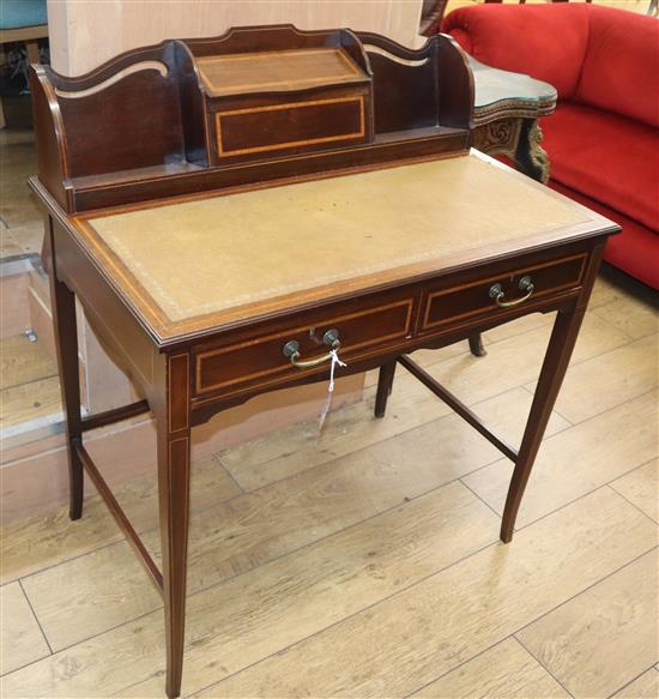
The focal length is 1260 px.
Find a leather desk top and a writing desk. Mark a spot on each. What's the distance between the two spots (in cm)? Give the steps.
Leather desk top: at (319, 239), depth ≈ 195.2 cm
Writing desk: at (290, 252), depth ≈ 191.0 cm
Difference across the image ≈ 4.9 cm
Depth difference = 195.2 - 191.0 = 4.2 cm
Distance = sqrt(difference across the image^2 + depth difference^2) = sqrt(4.9^2 + 4.2^2) = 6.5 cm
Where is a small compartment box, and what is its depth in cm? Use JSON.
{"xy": [284, 102], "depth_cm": 206.8}
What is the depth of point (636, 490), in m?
2.722
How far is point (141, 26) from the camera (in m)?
2.084
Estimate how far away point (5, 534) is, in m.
2.412
